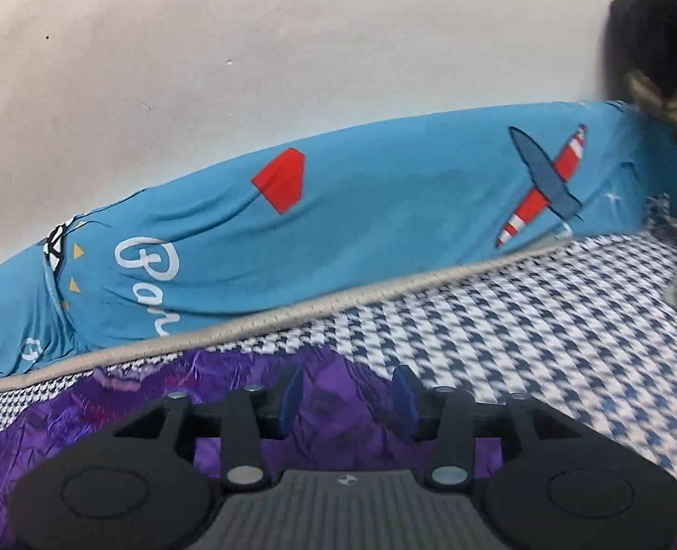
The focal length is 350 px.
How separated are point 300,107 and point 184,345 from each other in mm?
310

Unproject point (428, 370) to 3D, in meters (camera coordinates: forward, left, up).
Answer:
(0.266, -0.072, -0.076)

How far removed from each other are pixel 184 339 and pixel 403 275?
0.26 meters

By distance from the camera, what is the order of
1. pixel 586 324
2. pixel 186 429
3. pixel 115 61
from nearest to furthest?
pixel 186 429 → pixel 586 324 → pixel 115 61

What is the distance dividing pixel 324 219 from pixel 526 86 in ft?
1.15

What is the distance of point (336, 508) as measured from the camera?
0.156ft

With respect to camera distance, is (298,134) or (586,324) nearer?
(586,324)

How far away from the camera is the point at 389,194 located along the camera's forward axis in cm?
35.5

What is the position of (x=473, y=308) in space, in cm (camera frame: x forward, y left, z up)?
(31.4, -12.9, -3.1)

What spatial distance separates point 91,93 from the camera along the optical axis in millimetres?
343

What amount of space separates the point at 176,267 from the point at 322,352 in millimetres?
199

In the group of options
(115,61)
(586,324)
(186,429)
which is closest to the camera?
(186,429)

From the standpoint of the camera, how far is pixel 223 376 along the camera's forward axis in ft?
0.90

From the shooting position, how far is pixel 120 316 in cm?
37.1

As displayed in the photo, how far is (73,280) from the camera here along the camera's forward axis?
35.8 centimetres

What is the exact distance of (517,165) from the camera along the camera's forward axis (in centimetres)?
35.1

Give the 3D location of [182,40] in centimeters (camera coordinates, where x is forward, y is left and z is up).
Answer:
(33.5, 19.8, 29.9)

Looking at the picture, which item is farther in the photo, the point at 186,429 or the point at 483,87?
the point at 483,87

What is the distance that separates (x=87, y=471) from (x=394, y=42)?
47.1 cm

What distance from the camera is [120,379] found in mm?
291

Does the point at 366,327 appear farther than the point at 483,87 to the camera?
No

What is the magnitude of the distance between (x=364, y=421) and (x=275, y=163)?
26.6cm

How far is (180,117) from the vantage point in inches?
15.00
